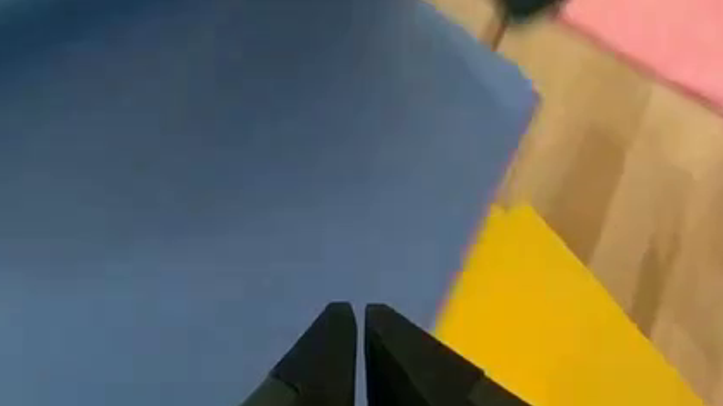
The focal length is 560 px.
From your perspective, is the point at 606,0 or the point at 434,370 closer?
the point at 434,370

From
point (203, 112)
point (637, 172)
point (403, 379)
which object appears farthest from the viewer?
point (637, 172)

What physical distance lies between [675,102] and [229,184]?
9.47 inches

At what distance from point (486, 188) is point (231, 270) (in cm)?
11.8

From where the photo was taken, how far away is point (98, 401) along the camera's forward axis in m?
0.174

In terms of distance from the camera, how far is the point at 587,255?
265mm

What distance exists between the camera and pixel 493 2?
27.8 centimetres

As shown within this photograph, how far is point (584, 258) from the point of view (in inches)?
10.40

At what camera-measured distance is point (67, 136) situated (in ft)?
0.619

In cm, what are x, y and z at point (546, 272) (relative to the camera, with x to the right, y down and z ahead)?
(8.1, 3.1, 25.5)

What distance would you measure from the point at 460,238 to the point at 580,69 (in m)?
0.116

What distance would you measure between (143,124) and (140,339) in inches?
3.07

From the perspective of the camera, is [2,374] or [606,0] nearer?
[2,374]

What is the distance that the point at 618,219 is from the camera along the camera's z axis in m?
0.276

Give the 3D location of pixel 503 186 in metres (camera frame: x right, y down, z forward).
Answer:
(0.062, -0.007, 0.255)

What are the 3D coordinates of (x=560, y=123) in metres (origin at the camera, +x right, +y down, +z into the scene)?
(0.093, -0.037, 0.277)

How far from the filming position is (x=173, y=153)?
0.202 meters

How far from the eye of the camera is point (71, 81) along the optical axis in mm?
193

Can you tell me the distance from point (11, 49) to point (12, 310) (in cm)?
9.3

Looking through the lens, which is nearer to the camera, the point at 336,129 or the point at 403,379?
the point at 403,379

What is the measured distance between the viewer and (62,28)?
19.6 centimetres

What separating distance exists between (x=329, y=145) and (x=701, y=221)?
199mm

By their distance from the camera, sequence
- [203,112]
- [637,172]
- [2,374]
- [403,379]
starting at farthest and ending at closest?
[637,172], [203,112], [2,374], [403,379]
